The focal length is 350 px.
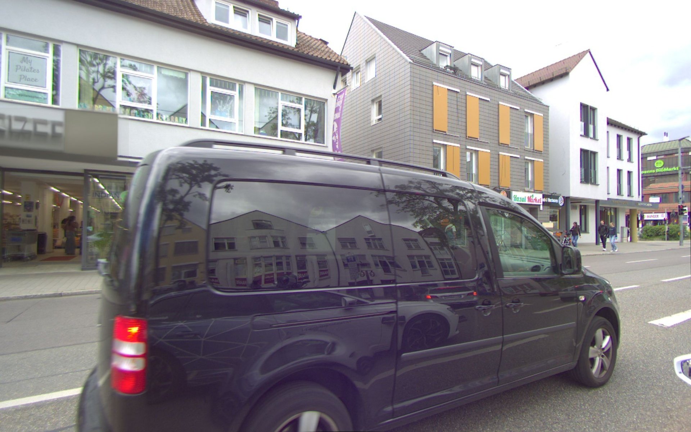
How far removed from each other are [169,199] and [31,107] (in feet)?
40.1

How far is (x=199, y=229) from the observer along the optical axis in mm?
1583

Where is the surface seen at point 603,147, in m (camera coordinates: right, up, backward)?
(23.56, 6.34, -32.68)

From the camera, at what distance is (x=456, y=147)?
61.0 feet

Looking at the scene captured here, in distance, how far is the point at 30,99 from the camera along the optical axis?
10183 mm

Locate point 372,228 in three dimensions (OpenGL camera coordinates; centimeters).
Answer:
(18, -6, -256)

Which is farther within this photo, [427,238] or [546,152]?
[546,152]

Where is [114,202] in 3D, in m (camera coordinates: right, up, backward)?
(-1.00, 0.07, -1.51)

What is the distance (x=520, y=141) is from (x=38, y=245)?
77.0 feet

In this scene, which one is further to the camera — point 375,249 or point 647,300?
point 647,300

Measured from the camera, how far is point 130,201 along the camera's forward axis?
58.8 inches

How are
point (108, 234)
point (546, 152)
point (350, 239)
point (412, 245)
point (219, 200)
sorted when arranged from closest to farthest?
point (108, 234) < point (219, 200) < point (412, 245) < point (350, 239) < point (546, 152)

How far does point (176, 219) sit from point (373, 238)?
1.36 m

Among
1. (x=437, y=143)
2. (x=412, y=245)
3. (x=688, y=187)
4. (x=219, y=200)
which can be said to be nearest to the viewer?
(x=219, y=200)

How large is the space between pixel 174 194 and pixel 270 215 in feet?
1.60

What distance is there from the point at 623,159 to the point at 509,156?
21791mm

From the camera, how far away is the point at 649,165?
64.9 meters

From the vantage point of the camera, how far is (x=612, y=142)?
3336 centimetres

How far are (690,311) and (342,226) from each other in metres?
6.56

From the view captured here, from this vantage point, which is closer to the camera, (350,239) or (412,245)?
(412,245)

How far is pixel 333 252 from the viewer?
2.92m

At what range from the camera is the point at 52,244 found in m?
2.43

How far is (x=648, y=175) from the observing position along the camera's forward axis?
6518cm
